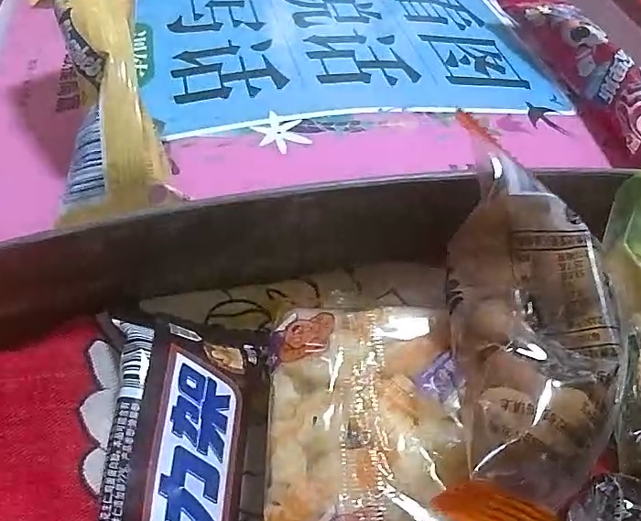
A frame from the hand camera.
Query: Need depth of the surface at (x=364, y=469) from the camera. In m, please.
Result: Depth: 0.098 m.
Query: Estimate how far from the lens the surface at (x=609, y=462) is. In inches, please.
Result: 4.7 in from the camera.
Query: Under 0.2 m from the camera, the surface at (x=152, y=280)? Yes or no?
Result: Yes.
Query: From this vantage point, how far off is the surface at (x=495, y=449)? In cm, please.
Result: 9.4 cm, roughly.
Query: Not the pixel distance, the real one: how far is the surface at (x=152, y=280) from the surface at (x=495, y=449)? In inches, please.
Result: roughly 3.5 in
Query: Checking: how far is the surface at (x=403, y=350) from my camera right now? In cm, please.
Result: It's about 11.6 cm away.
